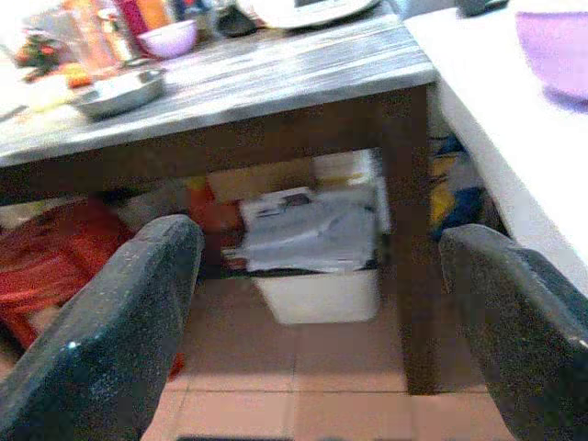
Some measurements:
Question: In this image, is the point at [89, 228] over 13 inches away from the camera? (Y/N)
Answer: Y

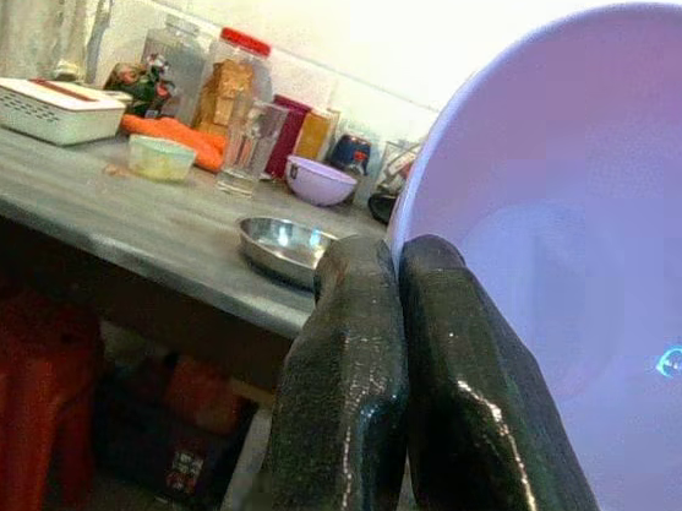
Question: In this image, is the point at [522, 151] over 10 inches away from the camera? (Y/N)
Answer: N

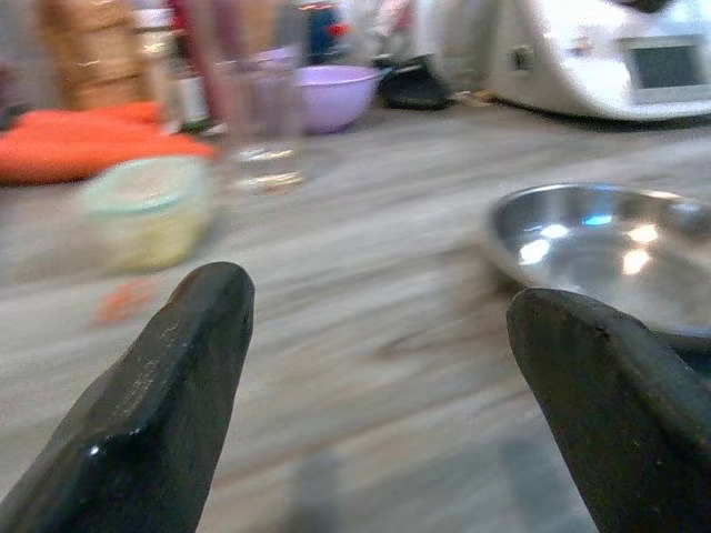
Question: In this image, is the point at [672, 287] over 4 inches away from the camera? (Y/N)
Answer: Y

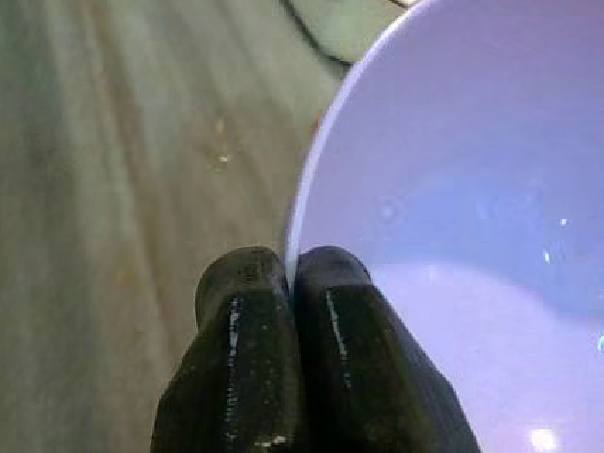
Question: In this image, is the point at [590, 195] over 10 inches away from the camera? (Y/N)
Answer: N

